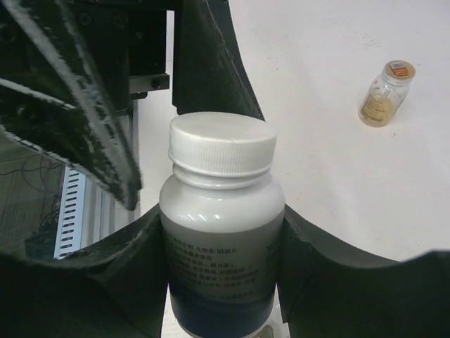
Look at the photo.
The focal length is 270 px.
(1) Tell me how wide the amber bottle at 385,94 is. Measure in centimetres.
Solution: 5.1 centimetres
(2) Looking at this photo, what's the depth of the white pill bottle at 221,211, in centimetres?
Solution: 9.1 centimetres
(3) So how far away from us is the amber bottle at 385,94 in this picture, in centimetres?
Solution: 39.4 centimetres
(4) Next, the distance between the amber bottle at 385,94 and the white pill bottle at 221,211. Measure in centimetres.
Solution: 40.3 centimetres
